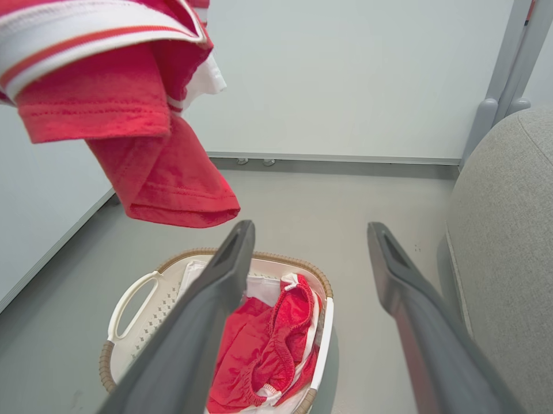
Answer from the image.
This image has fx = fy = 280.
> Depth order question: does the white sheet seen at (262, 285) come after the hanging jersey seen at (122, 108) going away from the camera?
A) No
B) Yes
B
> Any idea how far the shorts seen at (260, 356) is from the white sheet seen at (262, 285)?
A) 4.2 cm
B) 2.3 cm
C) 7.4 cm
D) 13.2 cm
D
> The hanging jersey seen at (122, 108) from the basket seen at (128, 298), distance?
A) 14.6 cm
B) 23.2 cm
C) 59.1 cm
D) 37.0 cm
D
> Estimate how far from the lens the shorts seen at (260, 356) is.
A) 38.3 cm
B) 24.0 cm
A
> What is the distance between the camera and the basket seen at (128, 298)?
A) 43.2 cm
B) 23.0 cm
A
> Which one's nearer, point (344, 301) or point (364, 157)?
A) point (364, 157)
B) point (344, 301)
B
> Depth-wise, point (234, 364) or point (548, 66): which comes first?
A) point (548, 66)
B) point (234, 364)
B
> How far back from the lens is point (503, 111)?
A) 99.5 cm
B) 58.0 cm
B
